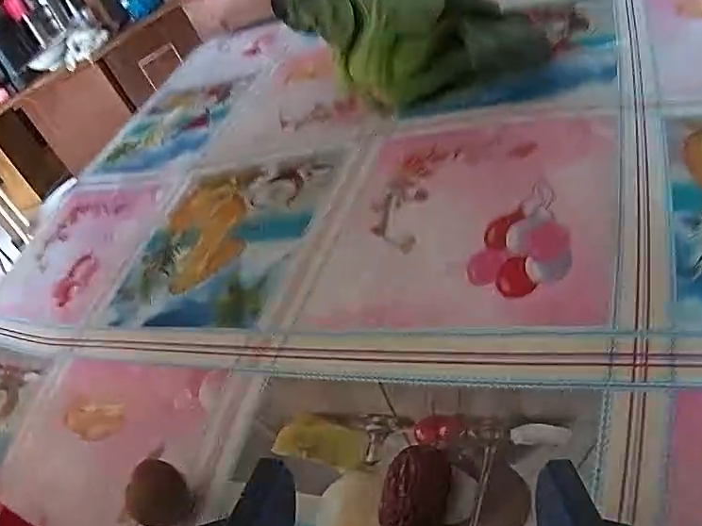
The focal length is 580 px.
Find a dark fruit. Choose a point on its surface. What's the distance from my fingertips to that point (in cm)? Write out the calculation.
Where the fingertips would meet: pixel (420, 480), depth ≈ 12.9 cm
Dark fruit: pixel (419, 481), depth ≈ 16.1 cm
Ahead = object depth - fingertip depth = 16.1 - 12.9 = 3.2 cm
Right of the fingertips ≈ 0.0 cm
Down from the fingertips ≈ 0.9 cm
Straight-line distance = √(ahead² + right² + down²) = √(3.2² + 0.0² + 0.9²) = 3.3 cm
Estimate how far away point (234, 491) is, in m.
0.19
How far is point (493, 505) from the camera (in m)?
0.16
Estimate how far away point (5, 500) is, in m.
0.23
